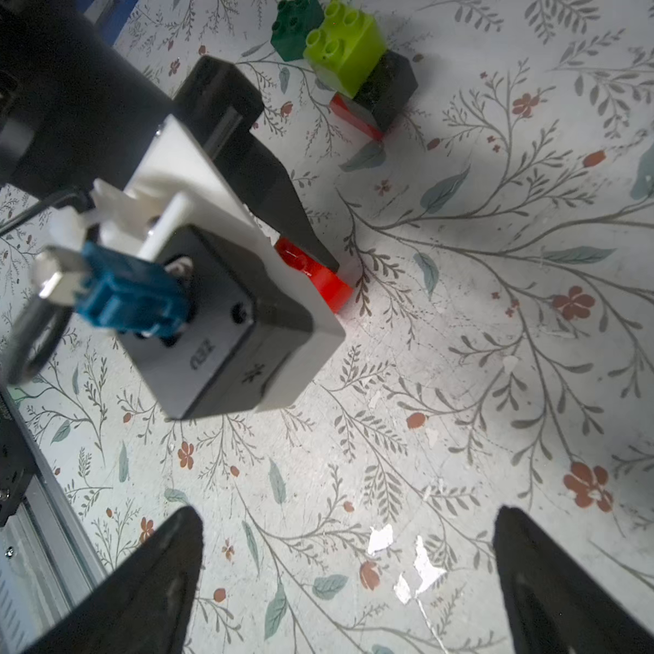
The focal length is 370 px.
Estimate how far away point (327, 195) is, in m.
0.25
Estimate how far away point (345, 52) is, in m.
0.19
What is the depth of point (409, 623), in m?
0.18
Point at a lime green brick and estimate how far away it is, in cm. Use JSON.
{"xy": [344, 50], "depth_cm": 19.3}
